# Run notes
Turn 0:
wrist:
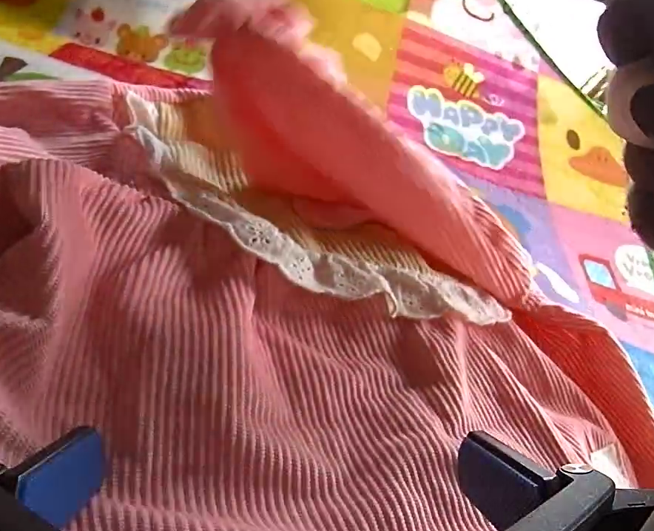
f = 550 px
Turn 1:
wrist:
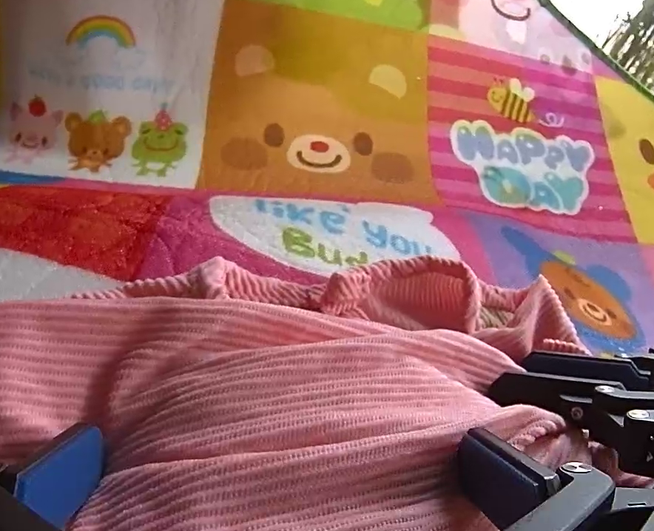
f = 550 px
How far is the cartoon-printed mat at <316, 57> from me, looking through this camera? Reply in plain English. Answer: I'd estimate 457 millimeters.
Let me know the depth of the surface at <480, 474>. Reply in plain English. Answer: The surface at <480, 474> sits about 122 millimeters away.
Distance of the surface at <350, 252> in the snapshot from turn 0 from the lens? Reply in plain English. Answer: Roughly 245 millimeters.
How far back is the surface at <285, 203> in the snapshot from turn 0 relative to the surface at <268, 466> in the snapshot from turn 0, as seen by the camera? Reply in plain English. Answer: About 100 millimeters.
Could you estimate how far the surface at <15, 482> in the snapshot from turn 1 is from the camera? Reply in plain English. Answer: 85 millimeters, roughly.
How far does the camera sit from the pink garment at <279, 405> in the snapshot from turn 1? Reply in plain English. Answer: 142 millimeters or so.
